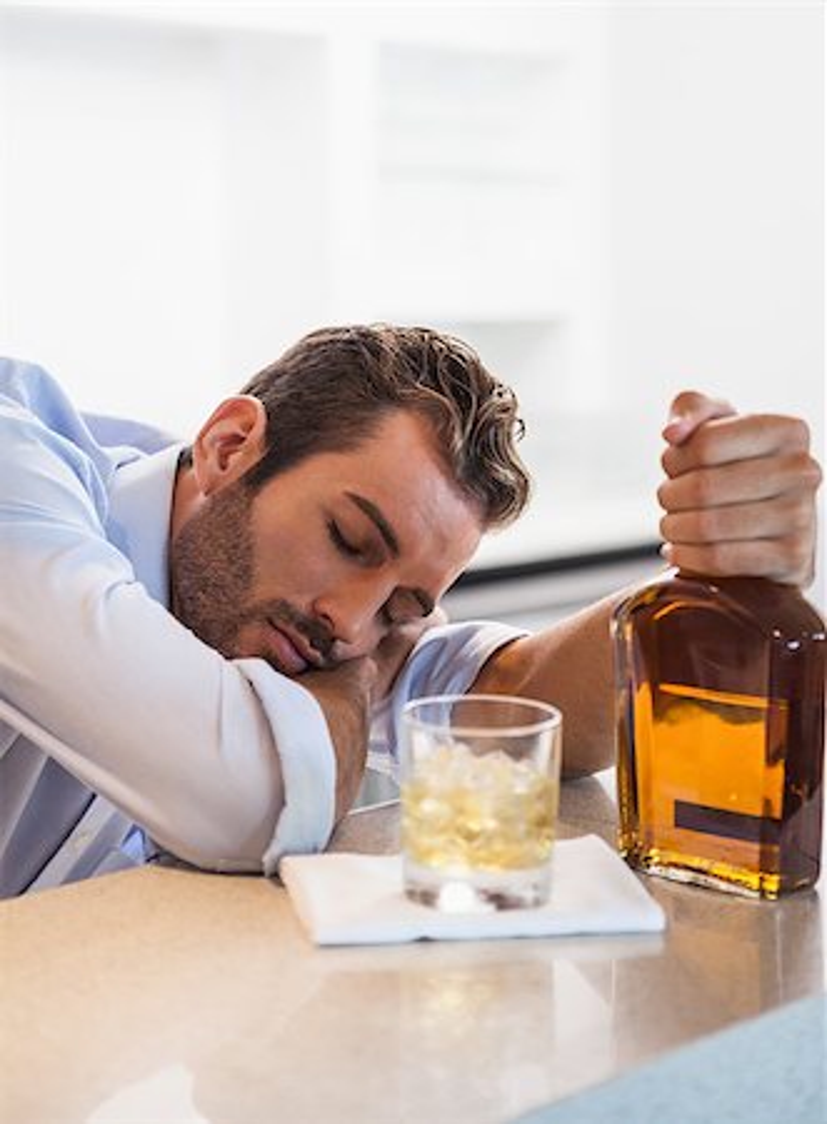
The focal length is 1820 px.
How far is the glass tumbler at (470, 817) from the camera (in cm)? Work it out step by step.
Edges: (480, 695), (481, 911)
Physical size ≈ 12.0 cm
Size in pixels = √((481 − 480)² + (911 − 695)²) = 216 px
Depth = focal length × physical size / size in pixels = 1820 × 12.0 / 216 = 101.1 cm
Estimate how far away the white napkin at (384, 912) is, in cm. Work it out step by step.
Edges: (289, 900), (644, 885)
Physical size ≈ 20.0 cm
Size in pixels = √((644 − 289)² + (900 − 885)²) = 355 px
Depth = focal length × physical size / size in pixels = 1820 × 20.0 / 355 = 102.5 cm
